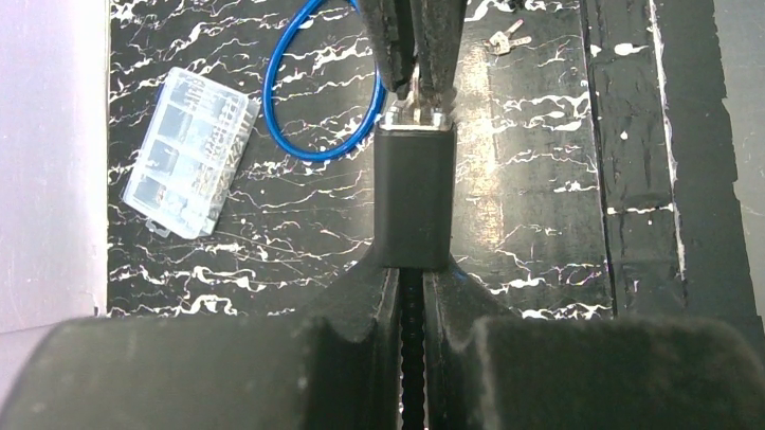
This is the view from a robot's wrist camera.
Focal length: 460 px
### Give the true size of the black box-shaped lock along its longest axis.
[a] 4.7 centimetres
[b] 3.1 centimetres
[b]

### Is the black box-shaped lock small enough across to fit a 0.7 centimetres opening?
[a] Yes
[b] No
[b]

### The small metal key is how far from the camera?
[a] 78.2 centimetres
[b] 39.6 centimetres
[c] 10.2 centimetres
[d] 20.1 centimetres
[c]

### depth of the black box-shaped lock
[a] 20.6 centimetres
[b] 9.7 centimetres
[b]

